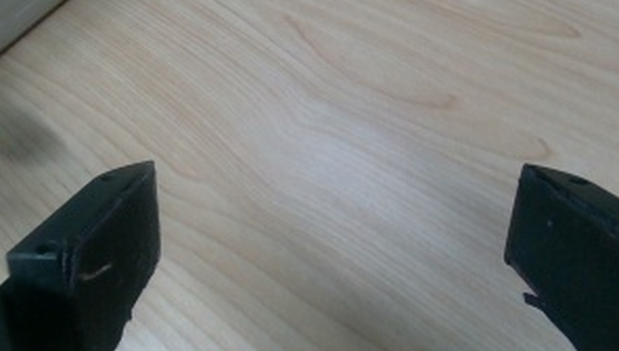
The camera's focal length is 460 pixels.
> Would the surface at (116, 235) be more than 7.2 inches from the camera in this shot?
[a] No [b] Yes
a
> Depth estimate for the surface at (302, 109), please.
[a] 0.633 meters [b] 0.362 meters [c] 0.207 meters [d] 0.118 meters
c
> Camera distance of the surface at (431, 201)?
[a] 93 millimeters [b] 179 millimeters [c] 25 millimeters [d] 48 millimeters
b
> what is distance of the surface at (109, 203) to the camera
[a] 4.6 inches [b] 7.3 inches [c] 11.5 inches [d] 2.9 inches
d
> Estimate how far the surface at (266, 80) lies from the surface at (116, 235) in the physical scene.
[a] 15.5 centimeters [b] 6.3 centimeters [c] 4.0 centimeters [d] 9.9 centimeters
a
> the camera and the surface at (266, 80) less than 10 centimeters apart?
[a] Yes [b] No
b
